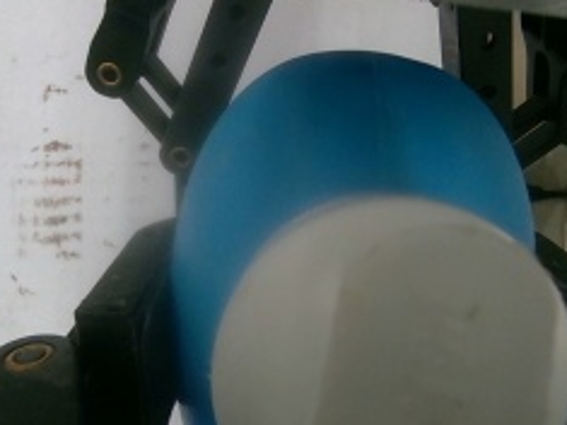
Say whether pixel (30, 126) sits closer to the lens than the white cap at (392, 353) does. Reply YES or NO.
NO
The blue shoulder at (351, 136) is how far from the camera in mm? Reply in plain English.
Approximately 68 millimeters.
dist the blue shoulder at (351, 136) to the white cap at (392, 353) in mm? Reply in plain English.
About 29 millimeters.
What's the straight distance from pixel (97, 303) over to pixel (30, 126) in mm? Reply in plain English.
Looks like 291 millimeters.
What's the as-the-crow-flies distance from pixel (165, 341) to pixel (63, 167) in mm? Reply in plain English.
275 millimeters
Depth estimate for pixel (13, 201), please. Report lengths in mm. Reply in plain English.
That's 325 millimeters.
